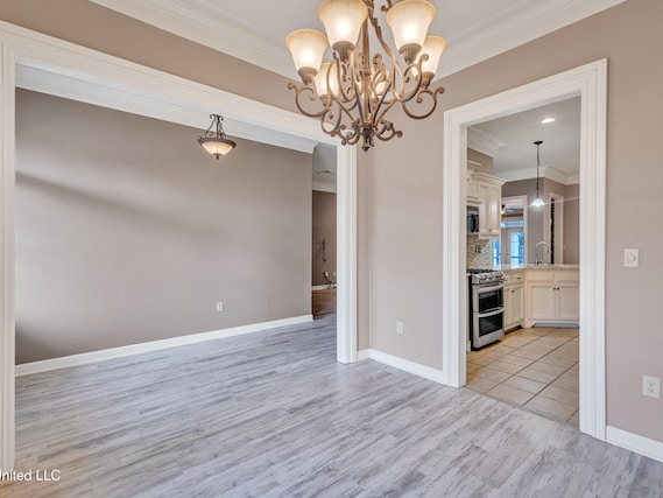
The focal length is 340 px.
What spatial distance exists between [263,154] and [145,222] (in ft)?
6.50

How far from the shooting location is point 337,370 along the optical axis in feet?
11.4

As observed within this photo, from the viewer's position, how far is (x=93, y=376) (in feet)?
10.9

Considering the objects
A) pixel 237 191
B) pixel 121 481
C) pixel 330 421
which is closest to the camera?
pixel 121 481

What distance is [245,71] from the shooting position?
9.32 feet

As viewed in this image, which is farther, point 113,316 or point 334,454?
point 113,316

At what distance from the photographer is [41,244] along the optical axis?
3467mm

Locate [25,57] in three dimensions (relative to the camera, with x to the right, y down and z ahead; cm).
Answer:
(-176, -109, 194)

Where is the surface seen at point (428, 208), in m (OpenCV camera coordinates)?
(0.92, -0.39, 3.23)

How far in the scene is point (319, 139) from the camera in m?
3.37

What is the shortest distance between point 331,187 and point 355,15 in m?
8.47

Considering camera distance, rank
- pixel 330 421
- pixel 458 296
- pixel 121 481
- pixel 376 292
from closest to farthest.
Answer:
pixel 121 481, pixel 330 421, pixel 458 296, pixel 376 292

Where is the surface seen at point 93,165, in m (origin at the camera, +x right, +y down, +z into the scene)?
(-2.64, -0.93, 3.75)

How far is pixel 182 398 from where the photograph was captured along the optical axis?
9.37 ft

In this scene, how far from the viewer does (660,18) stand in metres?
2.01

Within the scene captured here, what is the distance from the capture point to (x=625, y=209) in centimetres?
213

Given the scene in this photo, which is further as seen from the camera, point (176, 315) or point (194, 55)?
point (176, 315)

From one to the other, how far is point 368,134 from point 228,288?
3.59m

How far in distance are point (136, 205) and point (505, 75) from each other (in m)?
4.05

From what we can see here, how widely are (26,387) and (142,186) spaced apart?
7.60ft

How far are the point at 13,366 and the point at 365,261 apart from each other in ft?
9.48

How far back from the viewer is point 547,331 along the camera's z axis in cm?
501

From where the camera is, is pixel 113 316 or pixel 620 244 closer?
pixel 620 244
